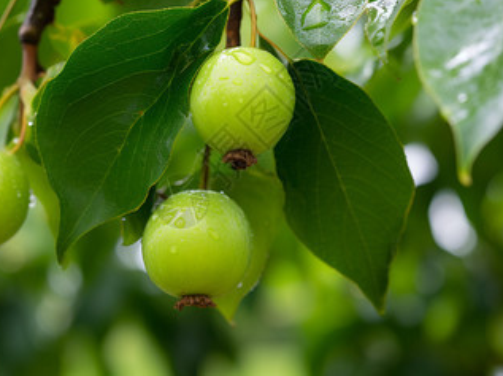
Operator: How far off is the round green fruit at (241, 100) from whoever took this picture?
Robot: Approx. 35.6 cm
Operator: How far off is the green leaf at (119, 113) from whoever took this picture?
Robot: Approx. 38.7 cm
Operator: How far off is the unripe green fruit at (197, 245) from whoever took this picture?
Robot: Approx. 37.1 cm
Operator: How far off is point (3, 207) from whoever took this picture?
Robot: Approx. 42.2 cm
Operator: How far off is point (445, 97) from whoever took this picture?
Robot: Approx. 30.5 cm
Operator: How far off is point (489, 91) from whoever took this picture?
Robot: Approx. 30.2 cm
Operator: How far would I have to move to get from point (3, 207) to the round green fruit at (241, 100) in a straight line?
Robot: Approx. 11.2 cm
